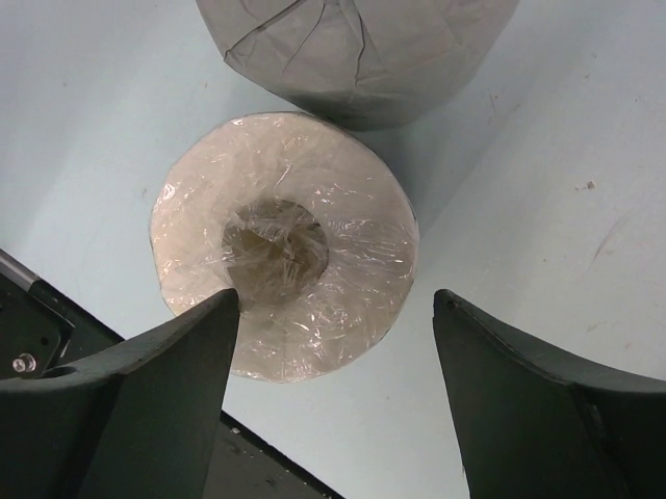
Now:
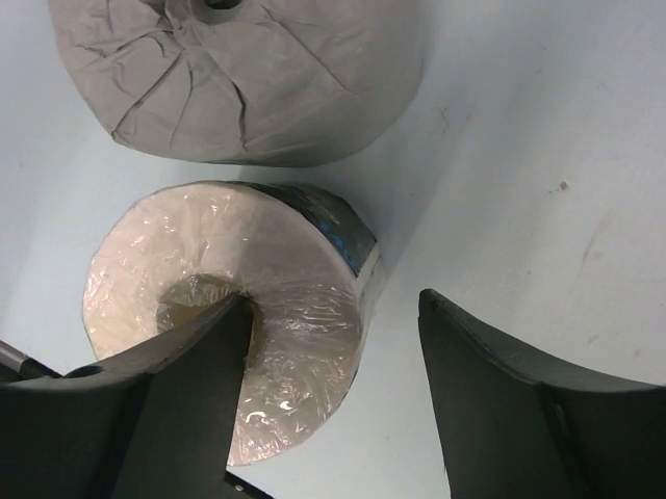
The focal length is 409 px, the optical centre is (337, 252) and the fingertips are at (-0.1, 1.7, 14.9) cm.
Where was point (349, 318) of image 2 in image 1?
[408, 257]
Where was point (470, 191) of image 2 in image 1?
[505, 177]
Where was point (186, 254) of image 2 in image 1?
[266, 176]
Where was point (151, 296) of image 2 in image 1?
[223, 211]
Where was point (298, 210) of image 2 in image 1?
[376, 154]
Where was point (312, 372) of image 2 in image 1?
[365, 303]
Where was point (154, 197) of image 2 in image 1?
[242, 119]
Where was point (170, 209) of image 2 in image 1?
[256, 133]
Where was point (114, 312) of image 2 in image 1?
[183, 223]
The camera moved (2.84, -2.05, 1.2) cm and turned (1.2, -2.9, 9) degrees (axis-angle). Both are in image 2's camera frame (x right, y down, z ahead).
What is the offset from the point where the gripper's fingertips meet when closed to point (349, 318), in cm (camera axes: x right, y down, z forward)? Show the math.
Match in image 1: (408, 257)
Lens distortion: small
Without the rotation = (408, 257) rotated by (-1.2, 2.9, -9) degrees = (430, 253)
Parallax in x = 430 - 349 = 81 px
Pixels from centre = 430 - 337 = 93 px
Depth = (focal length · move right - pixels from centre · move ahead) / parallax = (409 · 2.84 - 93 · 1.2) / 81 = (1161.56 - 111.6) / 81 = 1049.96 / 81 = 13.0 cm
Right of the camera = (x - centre x) · depth / focal length = (349 - 337) · 13.0 / 409 = 0.4 cm
Down from the camera = (y - centre y) · depth / focal length = (318 - 252) · 13.0 / 409 = 2.1 cm
Offset = (right, down, depth) - fingertips = (0.4, 2.1, 13.0) - (-0.1, 1.7, 14.9) = (0.5, 0.4, -1.9) cm
Between the fingers? maybe
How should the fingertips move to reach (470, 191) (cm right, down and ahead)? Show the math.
Match in image 1: (505, 177)
Lens distortion: small
Without the rotation = (505, 177) rotated by (-1.2, 2.9, -9) degrees = (515, 157)
Parallax in x = 515 - 470 = 45 px
Pixels from centre = 515 - 337 = 178 px
Depth = (focal length · move right - pixels from centre · move ahead) / parallax = (409 · 2.84 - 178 · 1.2) / 45 = (1161.56 - 213.6) / 45 = 947.96 / 45 = 21.1 cm
Right of the camera = (x - centre x) · depth / focal length = (470 - 337) · 21.1 / 409 = 6.9 cm
Down from the camera = (y - centre y) · depth / focal length = (191 - 252) · 21.1 / 409 = -3.1 cm
Offset = (right, down, depth) - fingertips = (6.9, -3.1, 21.1) - (-0.1, 1.7, 14.9) = (7.0, -4.8, 6.2) cm
Between the fingers? no
